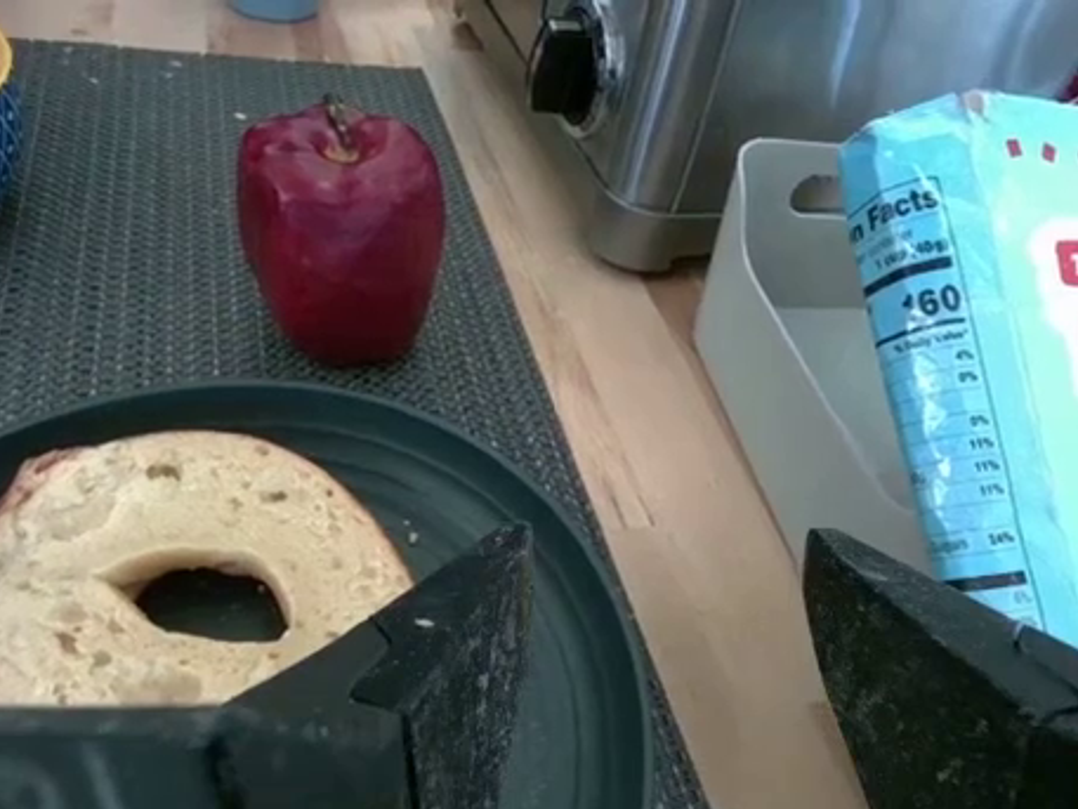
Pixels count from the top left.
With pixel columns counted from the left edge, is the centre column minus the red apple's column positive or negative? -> positive
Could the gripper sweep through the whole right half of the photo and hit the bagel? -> no
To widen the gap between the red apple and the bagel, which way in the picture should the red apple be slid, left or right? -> right
